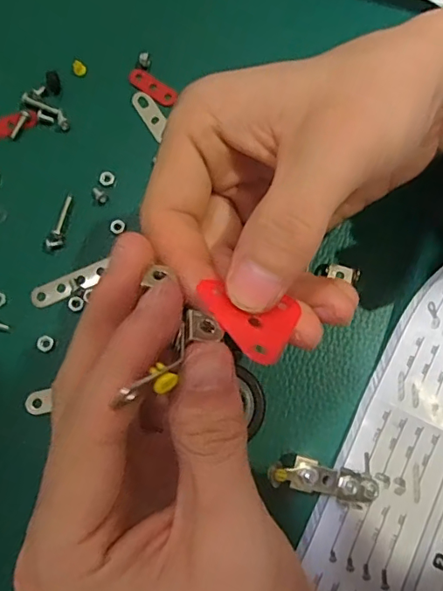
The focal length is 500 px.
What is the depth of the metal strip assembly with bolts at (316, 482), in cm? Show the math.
Edges: (269, 468), (379, 492)
Actual size ≈ 4.7 cm
Size in the image = √((379 - 269)² + (492 - 468)²) = 113 px
Depth = focal length · actual size / size in the image = 500 · 4.7 / 113 = 20.8 cm
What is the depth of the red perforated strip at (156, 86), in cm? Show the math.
Edges: (129, 73), (175, 102)
Actual size ≈ 2.9 cm
Size in the image = √((175 - 129)² + (102 - 73)²) = 54 px
Depth = focal length · actual size / size in the image = 500 · 2.9 / 54 = 26.9 cm
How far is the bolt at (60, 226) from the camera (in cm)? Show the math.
Edges: (73, 196), (46, 251)
Actual size ≈ 2.9 cm
Size in the image = √((73 - 46)² + (251 - 196)²) = 61 px
Depth = focal length · actual size / size in the image = 500 · 2.9 / 61 = 23.8 cm
